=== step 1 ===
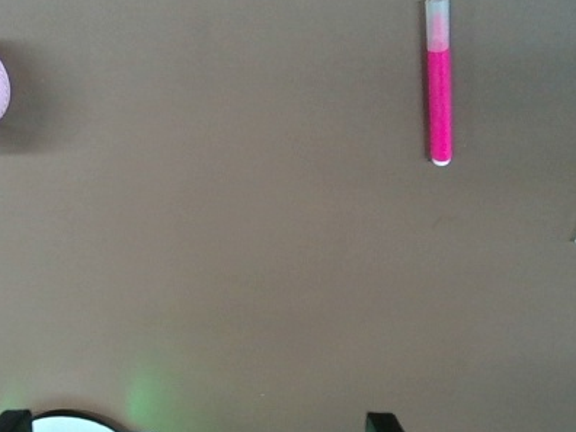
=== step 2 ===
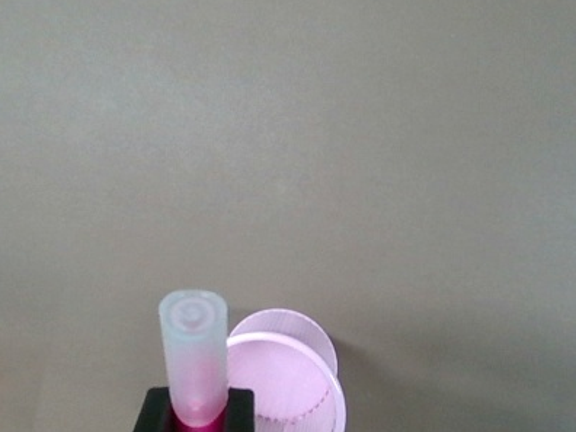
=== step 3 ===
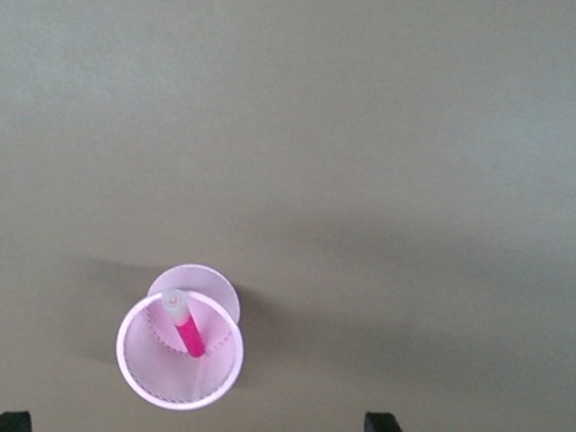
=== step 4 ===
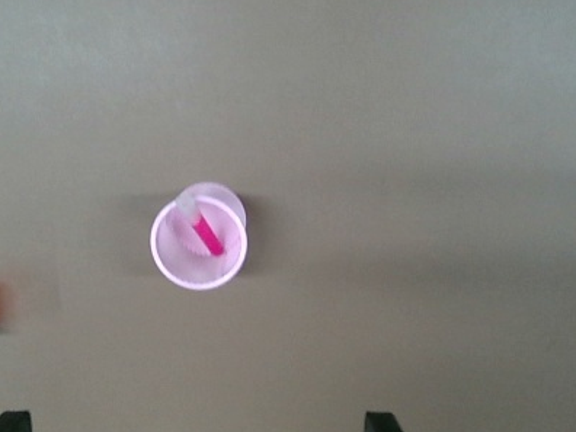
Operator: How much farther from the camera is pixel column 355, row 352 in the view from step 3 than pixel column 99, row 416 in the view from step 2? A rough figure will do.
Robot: 9 centimetres
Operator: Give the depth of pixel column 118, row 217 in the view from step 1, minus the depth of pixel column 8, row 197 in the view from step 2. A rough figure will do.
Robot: 6 centimetres
